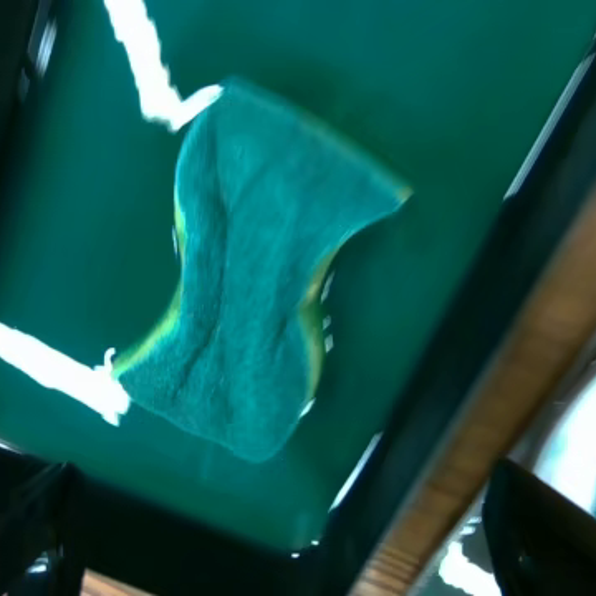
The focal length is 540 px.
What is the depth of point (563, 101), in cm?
18.0
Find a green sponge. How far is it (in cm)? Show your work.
Position in the image: (255, 298)
Opposite edges: (172, 423), (317, 121)
Span in pixels = √((317 - 172)² + (423 - 121)²) = 335 px
Actual span ≈ 11.3 cm
Depth = focal length · actual span / span in pixels = 540 · 11.3 / 335 = 18.2 cm
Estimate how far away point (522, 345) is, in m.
0.21
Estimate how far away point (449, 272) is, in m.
0.20
